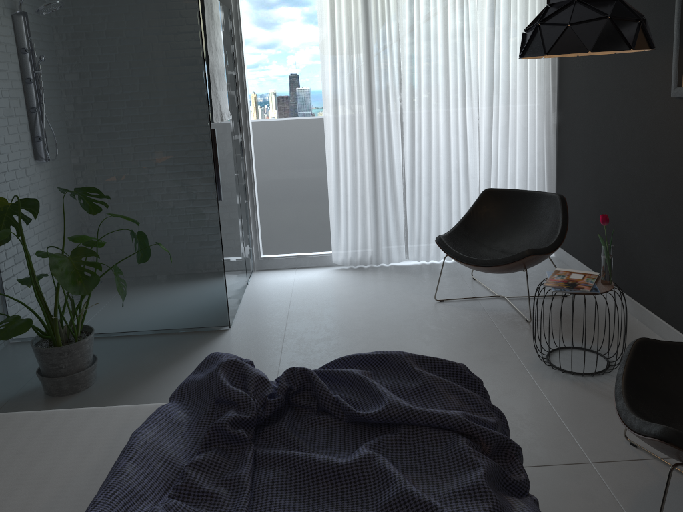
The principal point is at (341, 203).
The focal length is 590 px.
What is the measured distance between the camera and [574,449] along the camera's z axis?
237 cm

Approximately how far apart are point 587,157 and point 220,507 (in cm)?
358

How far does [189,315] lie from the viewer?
3.74 m

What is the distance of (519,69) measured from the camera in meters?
4.62

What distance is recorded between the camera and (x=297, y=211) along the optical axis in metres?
4.91

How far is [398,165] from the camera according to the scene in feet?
15.5

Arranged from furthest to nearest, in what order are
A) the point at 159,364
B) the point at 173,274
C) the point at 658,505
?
the point at 173,274 > the point at 159,364 > the point at 658,505

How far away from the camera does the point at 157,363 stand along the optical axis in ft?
11.0

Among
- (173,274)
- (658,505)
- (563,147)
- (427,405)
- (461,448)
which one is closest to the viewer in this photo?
(461,448)

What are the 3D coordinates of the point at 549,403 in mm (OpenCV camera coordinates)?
(961, 924, 2717)

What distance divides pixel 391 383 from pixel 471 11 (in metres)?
3.49

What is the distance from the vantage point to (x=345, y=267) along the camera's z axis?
193 inches

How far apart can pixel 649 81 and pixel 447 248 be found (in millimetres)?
1525

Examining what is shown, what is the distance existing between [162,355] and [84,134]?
1.39 m

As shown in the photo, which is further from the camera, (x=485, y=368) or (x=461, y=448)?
(x=485, y=368)

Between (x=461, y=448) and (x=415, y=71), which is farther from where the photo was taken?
(x=415, y=71)

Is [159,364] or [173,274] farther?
[173,274]

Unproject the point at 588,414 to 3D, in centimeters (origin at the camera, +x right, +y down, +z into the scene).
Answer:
(110, 94, 261)

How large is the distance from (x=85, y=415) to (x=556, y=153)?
393 centimetres

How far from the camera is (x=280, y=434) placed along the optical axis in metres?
1.66

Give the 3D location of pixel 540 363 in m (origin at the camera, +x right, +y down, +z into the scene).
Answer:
(1.05, 0.84, 3.10)

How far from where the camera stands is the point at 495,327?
3564 mm

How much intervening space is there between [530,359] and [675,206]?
1.11m
